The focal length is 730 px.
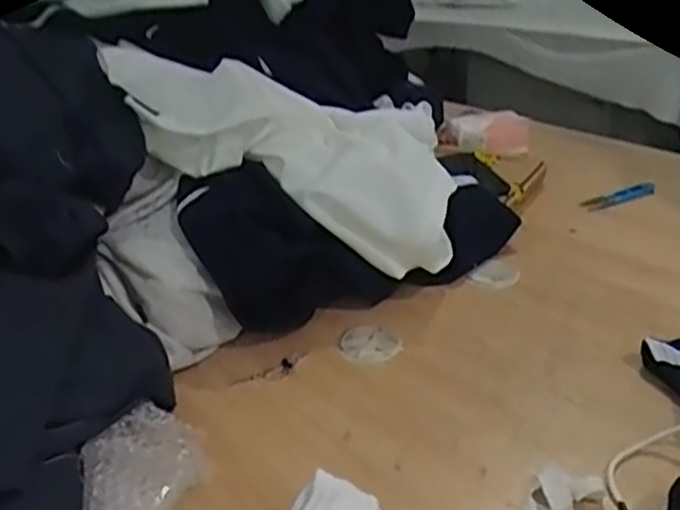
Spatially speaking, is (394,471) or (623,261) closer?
(394,471)

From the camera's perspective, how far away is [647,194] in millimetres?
1010

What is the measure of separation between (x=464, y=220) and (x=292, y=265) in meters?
0.23

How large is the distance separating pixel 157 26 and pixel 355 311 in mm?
430

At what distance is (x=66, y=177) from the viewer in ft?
2.39

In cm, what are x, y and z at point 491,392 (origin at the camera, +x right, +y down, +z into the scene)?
(14.2, 12.8, 68.1)

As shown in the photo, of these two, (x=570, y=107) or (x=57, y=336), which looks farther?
(x=570, y=107)

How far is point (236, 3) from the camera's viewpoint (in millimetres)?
910

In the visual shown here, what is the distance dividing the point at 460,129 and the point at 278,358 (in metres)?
0.58

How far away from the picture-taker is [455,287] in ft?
2.73

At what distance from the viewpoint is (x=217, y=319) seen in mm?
753

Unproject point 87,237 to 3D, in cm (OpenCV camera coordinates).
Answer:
(-25.3, -1.8, 72.9)

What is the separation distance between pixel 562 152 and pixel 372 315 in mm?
509

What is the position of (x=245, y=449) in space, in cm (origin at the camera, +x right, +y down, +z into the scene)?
(-7.9, 16.3, 60.9)

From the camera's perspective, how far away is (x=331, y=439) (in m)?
0.63

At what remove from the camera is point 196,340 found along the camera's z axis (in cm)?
74.6

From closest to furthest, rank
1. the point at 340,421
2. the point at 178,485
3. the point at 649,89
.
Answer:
the point at 178,485 → the point at 340,421 → the point at 649,89

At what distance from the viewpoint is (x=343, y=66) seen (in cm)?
104.7

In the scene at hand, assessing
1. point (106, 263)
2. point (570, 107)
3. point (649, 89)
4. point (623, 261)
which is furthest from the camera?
point (570, 107)

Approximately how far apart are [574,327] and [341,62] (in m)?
0.51

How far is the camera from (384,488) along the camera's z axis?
56.9 cm

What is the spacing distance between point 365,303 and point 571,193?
40.4cm

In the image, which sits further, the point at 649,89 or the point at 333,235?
the point at 649,89
